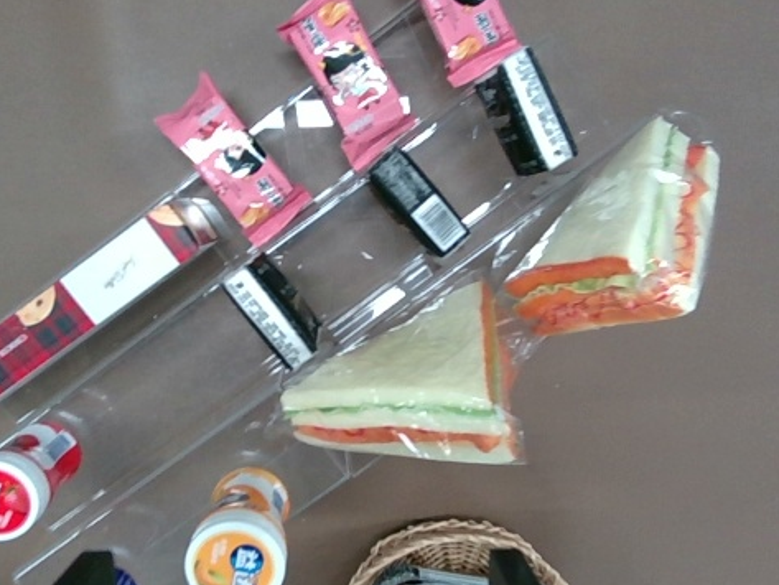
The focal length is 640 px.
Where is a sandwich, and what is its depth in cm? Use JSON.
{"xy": [621, 257], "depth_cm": 29.9}
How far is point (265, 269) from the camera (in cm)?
42.4
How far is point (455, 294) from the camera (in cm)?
39.5
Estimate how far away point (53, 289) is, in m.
0.435
